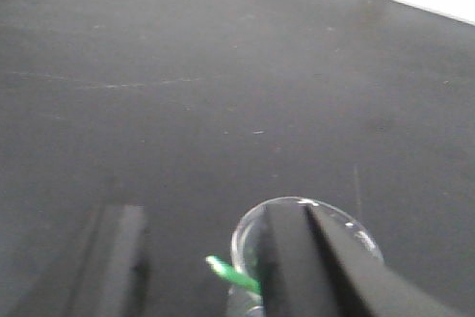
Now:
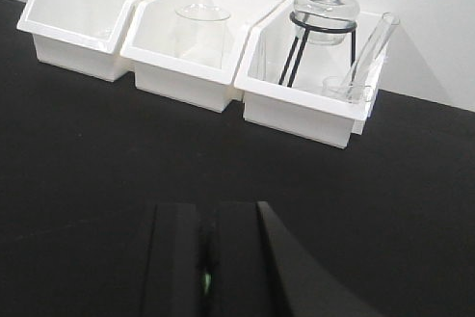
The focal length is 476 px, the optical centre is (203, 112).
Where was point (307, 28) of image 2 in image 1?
out of view
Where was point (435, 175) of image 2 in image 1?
out of view
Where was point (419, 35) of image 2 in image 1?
out of view
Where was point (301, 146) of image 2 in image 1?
[465, 34]
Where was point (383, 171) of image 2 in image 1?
out of view
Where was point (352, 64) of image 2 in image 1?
out of view
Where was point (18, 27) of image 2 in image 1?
out of view
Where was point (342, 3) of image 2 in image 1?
out of view
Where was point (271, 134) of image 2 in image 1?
[424, 17]
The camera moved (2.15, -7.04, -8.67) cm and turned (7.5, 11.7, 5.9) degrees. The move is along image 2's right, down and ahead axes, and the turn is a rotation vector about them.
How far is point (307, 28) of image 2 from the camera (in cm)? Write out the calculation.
Same point in image 1: out of view, so can't triangulate
Depth by eye ≈ 55.4 cm
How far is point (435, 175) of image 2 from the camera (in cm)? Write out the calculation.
Same point in image 1: out of view, so can't triangulate
Depth by eye ≈ 53.2 cm
